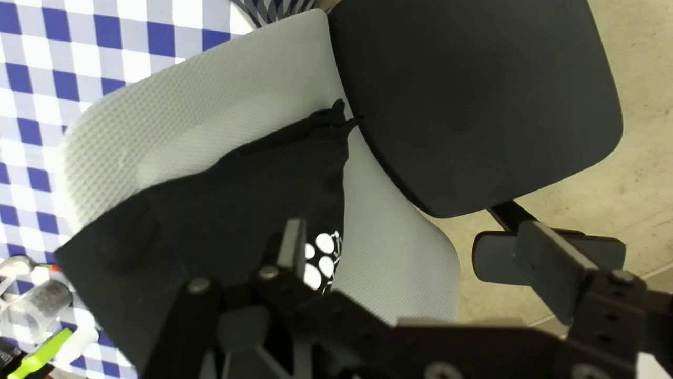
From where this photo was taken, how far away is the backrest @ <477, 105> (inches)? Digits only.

29.4

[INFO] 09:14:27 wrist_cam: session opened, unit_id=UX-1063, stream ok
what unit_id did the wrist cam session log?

The logged unit_id is UX-1063.

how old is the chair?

Can't tell that from a photo.

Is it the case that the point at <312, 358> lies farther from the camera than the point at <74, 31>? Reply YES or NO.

NO

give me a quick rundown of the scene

Looking down at a chair with a grey padded seat and a black back, with a black cloth with a white print draped on the seat. To the left is a blue and white checked cloth with some small items on it, including a clear container and something bright green. Dark gripper parts show along the bottom, and the floor on the right is beige.

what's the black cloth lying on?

It's lying on the light grey padded seat of a chair.

